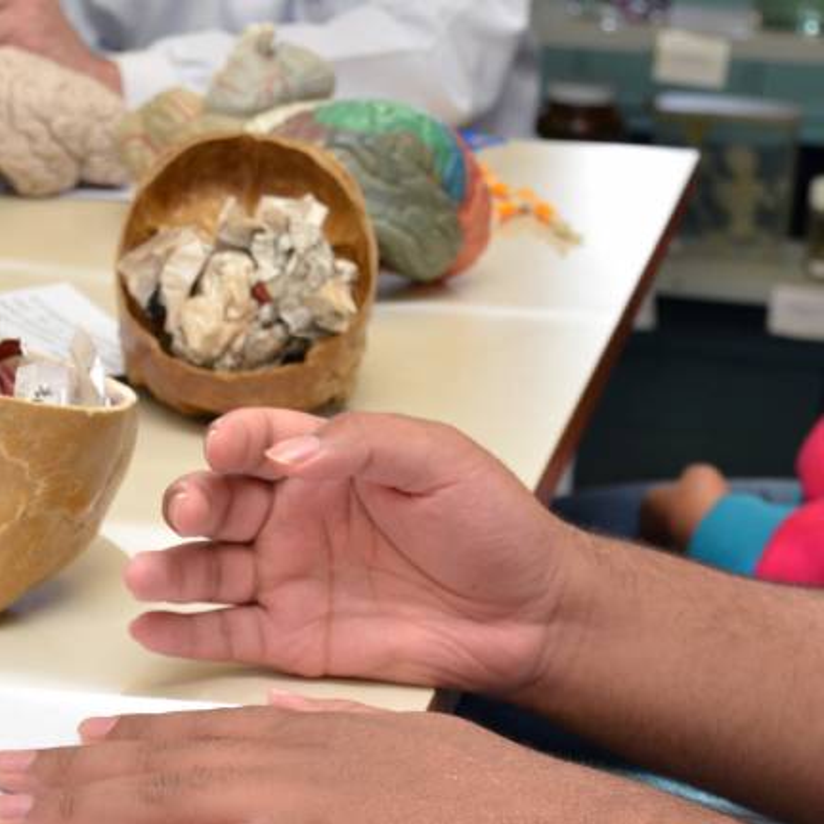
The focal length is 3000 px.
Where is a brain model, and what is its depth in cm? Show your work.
Pixel: (404, 180)
Edges: (320, 104), (482, 253)
Apparent size = sqrt((482 - 320)^2 + (253 - 104)^2) = 220 px
Actual size: about 10.3 cm
Distance = focal length * actual size / apparent size = 3000 * 10.3 / 220 = 140.5 cm
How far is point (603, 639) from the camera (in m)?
1.06
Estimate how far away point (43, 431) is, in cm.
100.8
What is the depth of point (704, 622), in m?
1.09
